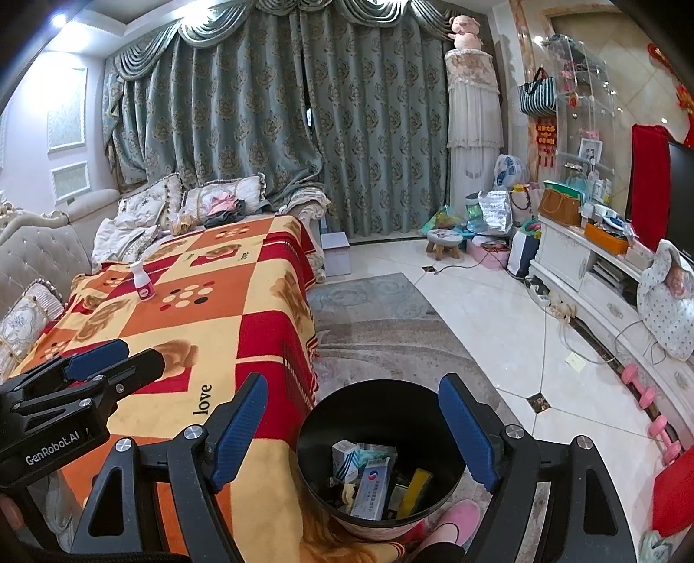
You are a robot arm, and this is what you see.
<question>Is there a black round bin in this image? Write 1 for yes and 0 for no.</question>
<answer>1</answer>
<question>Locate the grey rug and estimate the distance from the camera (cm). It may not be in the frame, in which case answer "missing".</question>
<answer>(369, 312), 131.2 centimeters</answer>
